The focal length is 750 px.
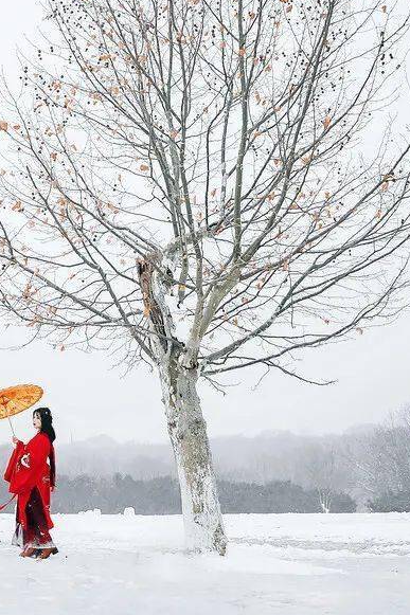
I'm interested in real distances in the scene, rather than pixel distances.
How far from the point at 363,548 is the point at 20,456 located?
19.4 ft

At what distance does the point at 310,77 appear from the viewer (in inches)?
415

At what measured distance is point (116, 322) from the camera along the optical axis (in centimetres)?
1171

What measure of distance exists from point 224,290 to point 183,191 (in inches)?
65.4

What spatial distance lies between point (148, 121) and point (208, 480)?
5384mm

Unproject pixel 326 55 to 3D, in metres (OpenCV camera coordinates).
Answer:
(1.82, -3.77, 10.97)

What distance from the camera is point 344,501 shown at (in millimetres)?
82882

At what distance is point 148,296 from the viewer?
1149 centimetres

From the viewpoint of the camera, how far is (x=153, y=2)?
11059 millimetres

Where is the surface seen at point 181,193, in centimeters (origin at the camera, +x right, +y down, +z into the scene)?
(-37, -181, 1160)

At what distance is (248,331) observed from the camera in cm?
1205

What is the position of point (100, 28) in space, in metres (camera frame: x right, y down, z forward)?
(-1.66, -4.47, 11.39)

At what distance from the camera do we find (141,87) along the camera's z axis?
36.4 ft

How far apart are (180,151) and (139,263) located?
1884 millimetres

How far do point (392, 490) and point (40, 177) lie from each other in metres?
75.8

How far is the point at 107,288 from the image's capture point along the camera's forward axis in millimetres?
11419

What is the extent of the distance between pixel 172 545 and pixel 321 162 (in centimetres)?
642

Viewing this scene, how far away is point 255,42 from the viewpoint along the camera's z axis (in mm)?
10355
